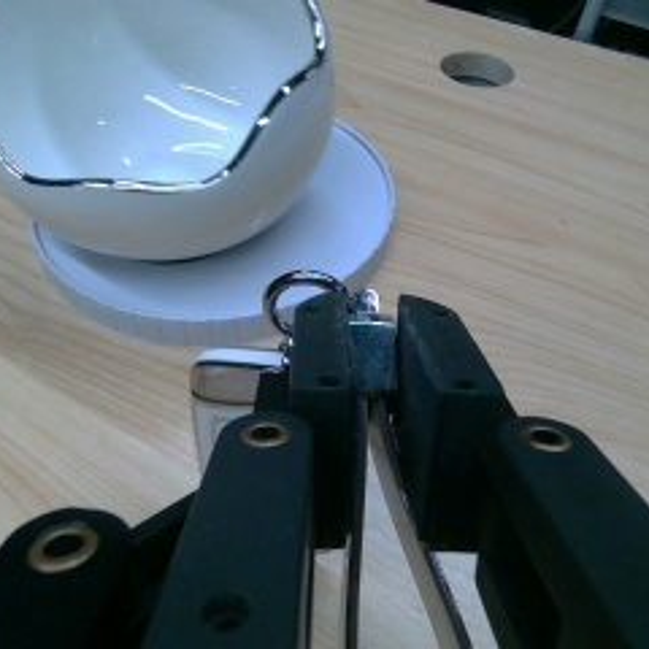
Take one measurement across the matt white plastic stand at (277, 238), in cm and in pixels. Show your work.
Real size ≈ 14.6 cm
Opposite edges: (80, 305), (393, 199)
Size in pixels = √((393 − 80)² + (305 − 199)²) = 330 px
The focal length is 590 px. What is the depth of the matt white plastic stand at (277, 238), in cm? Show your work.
Distance from the camera = focal length × real size / size in pixels = 590 × 14.6 / 330 = 26.1 cm
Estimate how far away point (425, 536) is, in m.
0.08
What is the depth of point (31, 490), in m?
0.19
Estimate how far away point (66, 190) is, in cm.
18.7
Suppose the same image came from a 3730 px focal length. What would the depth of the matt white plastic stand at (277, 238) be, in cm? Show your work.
Distance from the camera = focal length × real size / size in pixels = 3730 × 14.6 / 330 = 165.0 cm
